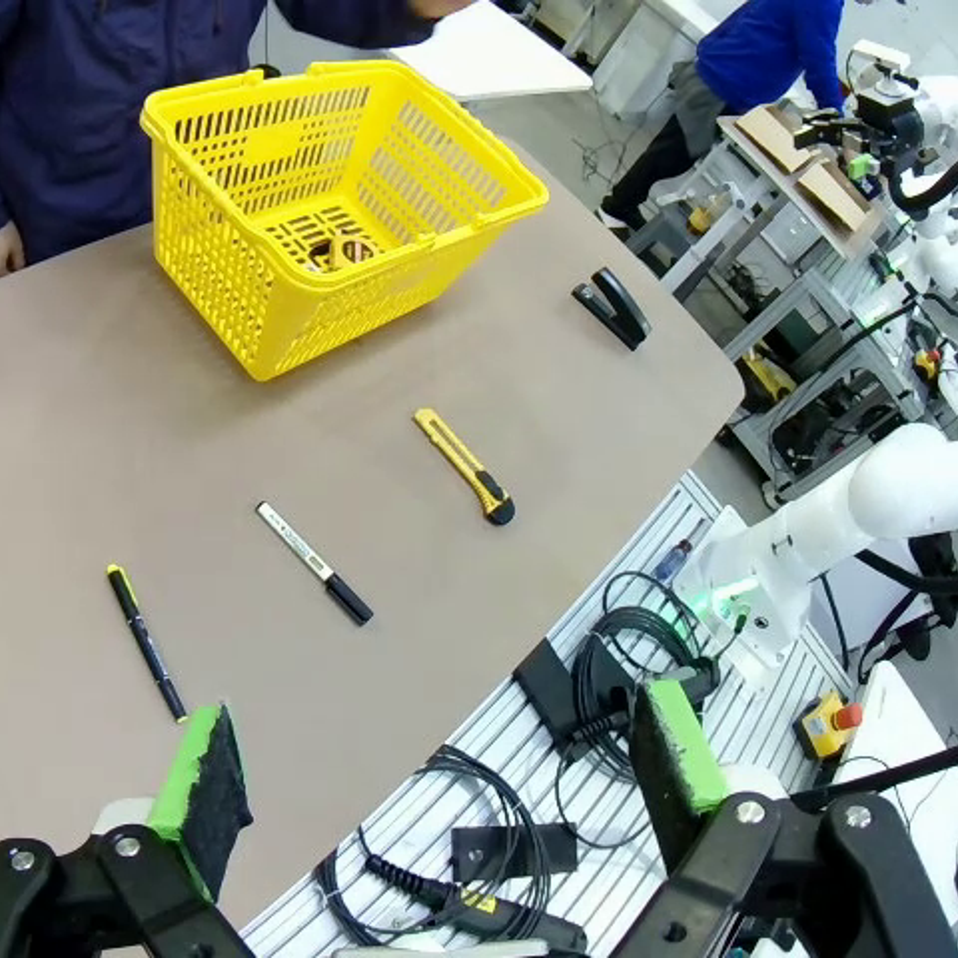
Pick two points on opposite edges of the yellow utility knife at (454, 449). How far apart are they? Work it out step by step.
Physical span ≈ 14.3 cm
Edge pixels: (424, 409), (508, 521)
Span in the image = √((508 − 424)² + (521 − 409)²) = 140 px
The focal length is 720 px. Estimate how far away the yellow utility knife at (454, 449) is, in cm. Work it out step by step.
Distance = focal length × physical span ÷ span in the image = 720 × 14.3 ÷ 140 = 73.5 cm
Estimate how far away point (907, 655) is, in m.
2.39
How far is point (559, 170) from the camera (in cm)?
322.4
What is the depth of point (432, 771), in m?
0.72
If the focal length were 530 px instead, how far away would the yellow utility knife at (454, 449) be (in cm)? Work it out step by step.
Distance = focal length × physical span ÷ span in the image = 530 × 14.3 ÷ 140 = 54.1 cm
